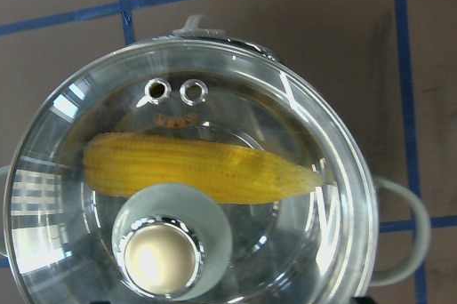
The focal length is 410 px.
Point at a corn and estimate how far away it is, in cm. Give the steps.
Location: (124, 164)
Endpoints: (84, 162), (320, 177)
Apparent size = sqrt((320 - 84)**2 + (177 - 162)**2) = 236 px
True size ~ 17.8 cm
Distance = focal length * true size / apparent size = 410 * 17.8 / 236 = 30.9 cm
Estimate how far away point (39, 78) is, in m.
0.410
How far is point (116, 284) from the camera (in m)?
0.332
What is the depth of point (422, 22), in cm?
35.5
